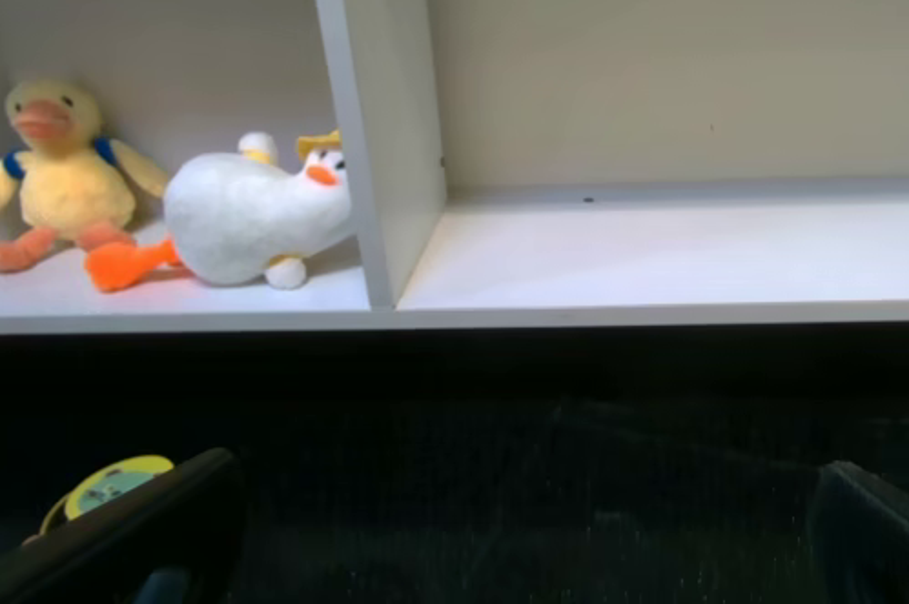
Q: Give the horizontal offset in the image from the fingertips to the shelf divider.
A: left 9.4 cm
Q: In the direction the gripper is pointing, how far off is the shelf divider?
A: 22.6 cm
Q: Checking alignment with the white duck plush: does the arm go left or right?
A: left
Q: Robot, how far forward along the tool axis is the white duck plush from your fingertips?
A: 21.4 cm
